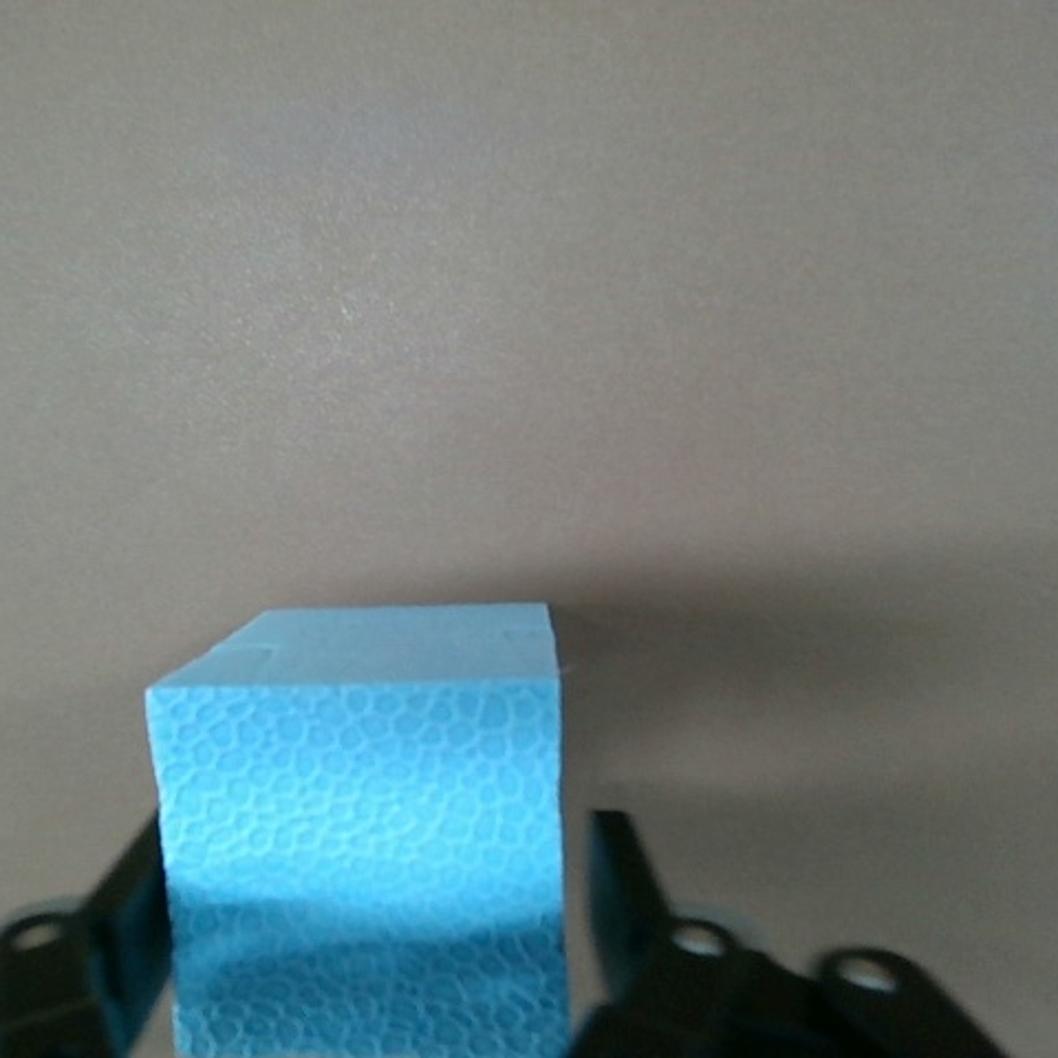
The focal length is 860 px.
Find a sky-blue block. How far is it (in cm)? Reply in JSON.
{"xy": [355, 761], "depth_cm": 12.0}
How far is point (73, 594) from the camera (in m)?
0.184
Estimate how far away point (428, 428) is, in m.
0.176
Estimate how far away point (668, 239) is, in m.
0.169
